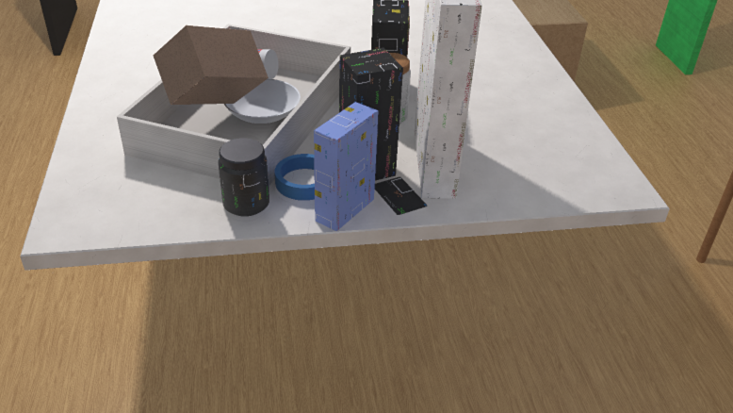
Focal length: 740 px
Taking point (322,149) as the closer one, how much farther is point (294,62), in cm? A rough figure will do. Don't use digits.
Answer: Forty-four centimetres.
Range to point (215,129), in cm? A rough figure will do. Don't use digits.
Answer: One hundred thirty centimetres.
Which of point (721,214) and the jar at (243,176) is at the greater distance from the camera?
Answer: Point (721,214).
